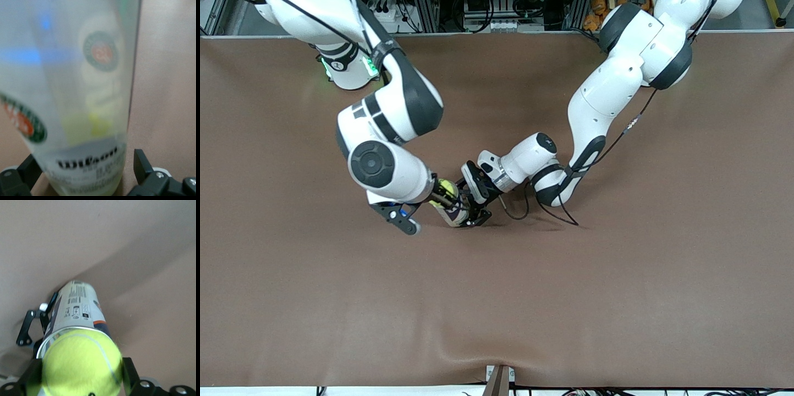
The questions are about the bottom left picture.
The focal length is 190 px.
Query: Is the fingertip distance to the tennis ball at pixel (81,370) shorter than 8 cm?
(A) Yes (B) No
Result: (A) Yes
